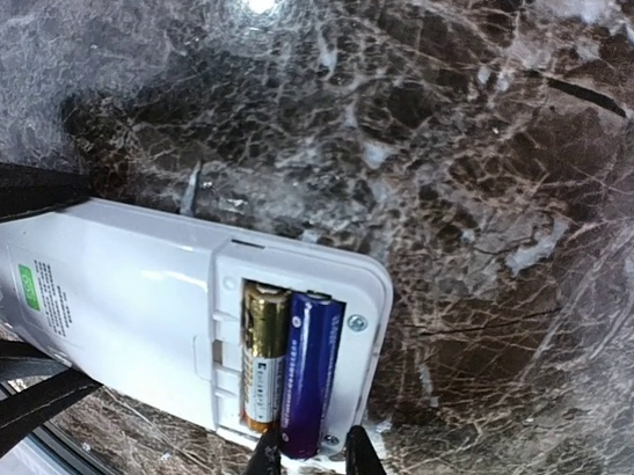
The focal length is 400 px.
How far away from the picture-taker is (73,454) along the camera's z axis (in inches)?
7.14

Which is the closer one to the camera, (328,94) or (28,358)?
(328,94)

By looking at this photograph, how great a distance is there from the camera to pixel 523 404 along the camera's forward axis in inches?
3.29

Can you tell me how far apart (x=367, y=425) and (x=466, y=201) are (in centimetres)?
6.6

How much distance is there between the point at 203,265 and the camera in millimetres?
79

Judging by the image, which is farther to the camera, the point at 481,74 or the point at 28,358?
the point at 28,358

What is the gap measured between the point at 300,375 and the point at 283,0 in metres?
0.08

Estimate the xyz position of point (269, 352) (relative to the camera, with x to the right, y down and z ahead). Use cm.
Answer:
(-1.0, 2.4, 8.1)

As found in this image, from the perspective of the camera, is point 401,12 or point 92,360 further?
point 92,360

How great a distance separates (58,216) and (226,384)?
0.199 feet

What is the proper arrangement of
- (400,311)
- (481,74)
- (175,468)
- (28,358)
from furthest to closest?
1. (175,468)
2. (28,358)
3. (400,311)
4. (481,74)

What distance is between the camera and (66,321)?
0.324 feet

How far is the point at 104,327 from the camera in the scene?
0.09 metres

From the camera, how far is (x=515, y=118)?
65 millimetres

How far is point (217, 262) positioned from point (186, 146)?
0.097 ft

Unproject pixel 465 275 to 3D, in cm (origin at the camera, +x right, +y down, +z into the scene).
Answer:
(3.1, 0.8, 7.8)

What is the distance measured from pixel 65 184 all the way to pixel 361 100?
0.07m

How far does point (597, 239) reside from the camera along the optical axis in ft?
0.22

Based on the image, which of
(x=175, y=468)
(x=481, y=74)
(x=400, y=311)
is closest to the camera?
(x=481, y=74)

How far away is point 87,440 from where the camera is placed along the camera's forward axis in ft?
0.54

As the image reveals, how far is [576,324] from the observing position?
73 mm

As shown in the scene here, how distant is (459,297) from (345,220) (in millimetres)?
29

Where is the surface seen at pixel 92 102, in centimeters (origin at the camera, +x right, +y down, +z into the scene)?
(-6.1, -3.7, 9.2)
